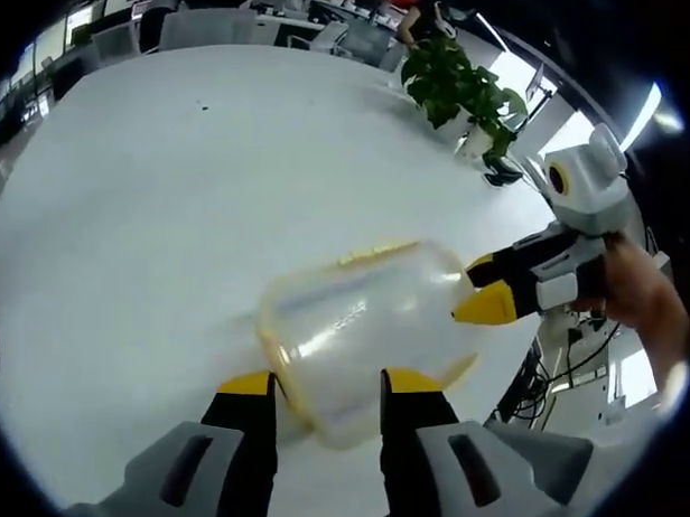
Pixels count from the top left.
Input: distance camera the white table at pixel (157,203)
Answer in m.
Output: roughly 0.187 m
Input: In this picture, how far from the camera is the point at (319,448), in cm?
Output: roughly 14.7 cm
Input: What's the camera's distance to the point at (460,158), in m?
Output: roughly 0.558 m
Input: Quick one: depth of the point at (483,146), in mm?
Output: roughly 523 mm
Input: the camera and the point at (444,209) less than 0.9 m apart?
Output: yes
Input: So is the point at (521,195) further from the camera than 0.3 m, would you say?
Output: yes
